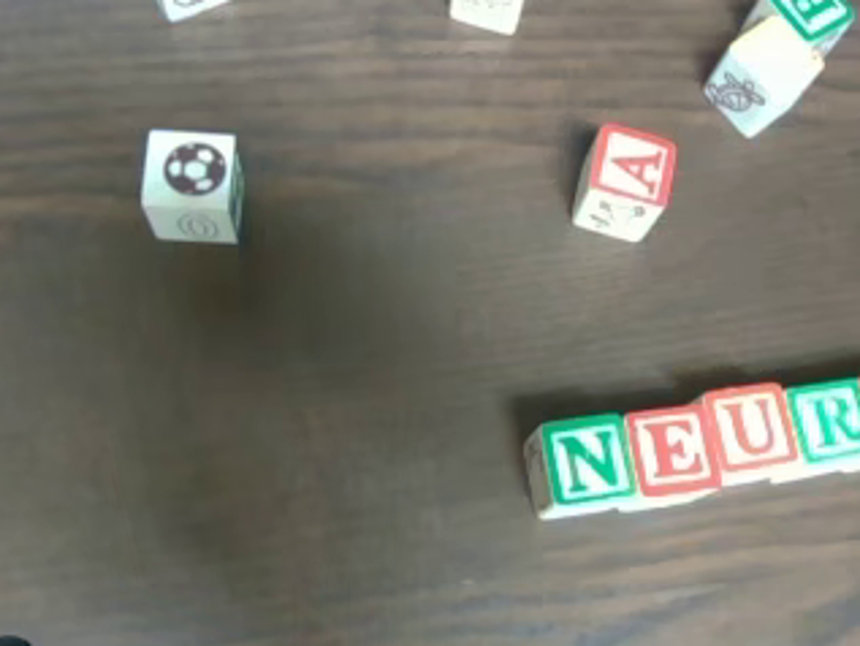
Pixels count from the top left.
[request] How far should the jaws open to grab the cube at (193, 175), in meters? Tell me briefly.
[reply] The span of the cube at (193, 175) from edge to edge is 0.033 metres.
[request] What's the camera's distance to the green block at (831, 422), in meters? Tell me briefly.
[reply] The depth of the green block at (831, 422) is 0.311 metres.
